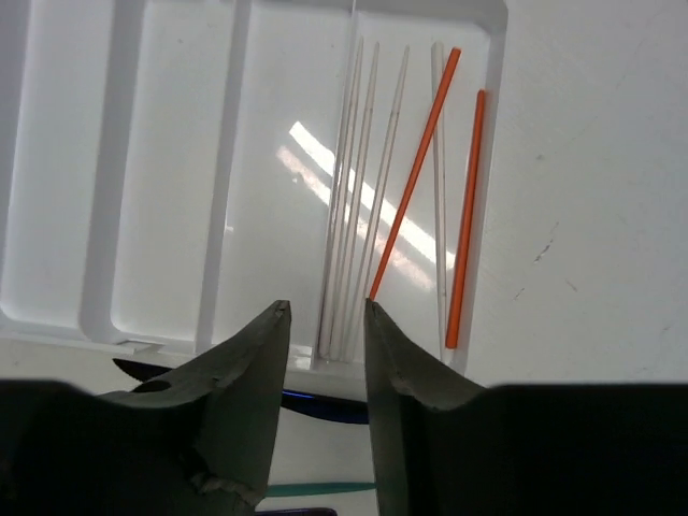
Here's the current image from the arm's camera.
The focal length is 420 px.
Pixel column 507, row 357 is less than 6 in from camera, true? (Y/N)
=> N
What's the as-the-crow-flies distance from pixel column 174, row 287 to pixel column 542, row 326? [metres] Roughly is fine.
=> 0.27 m
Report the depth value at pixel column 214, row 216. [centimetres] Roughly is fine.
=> 31 cm
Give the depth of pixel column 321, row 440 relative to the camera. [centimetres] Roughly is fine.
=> 32 cm
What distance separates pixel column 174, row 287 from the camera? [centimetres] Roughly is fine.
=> 32 cm
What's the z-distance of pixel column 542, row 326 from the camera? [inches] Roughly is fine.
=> 12 in
